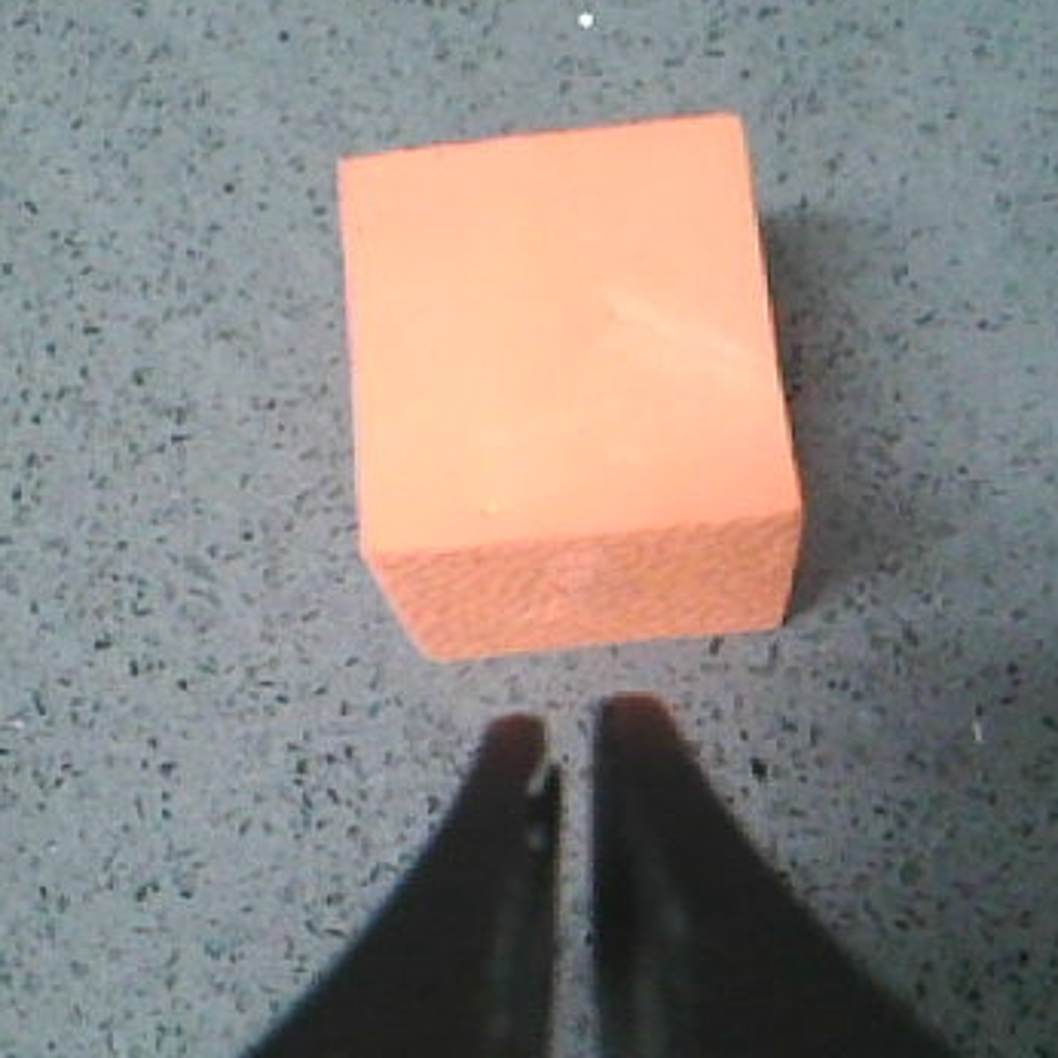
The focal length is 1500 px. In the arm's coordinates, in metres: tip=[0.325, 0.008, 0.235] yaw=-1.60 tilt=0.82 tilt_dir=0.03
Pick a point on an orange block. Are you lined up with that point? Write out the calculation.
Orange block: pixel (573, 460)
Where the gripper would land if lowered vertically: (606, 824)
Gap right in the image ≈ -0.007 m
Gap up in the image ≈ 0.060 m
Image right, in the arm's axes = (cos(yaw), sin(yaw)) = (cos(-1.60), sin(-1.60)) = (-0.029, -1.000)
Image up, in the arm's axes = (-sin(yaw), cos(yaw)) = (1.000, -0.029)
Move = gap right × image right + gap up × image up = -0.007 × (-0.029, -1.000) + 0.060 × (1.000, -0.029) = (0.060, 0.005) m
Target = tip + move = (0.325, 0.008) + (0.060, 0.005) = (0.385, 0.013) m
Length of the move = √(0.060² + 0.005²) = 0.060 m
Lined up (within 0.02 m)? 0.060 ≥ 0.02, so no
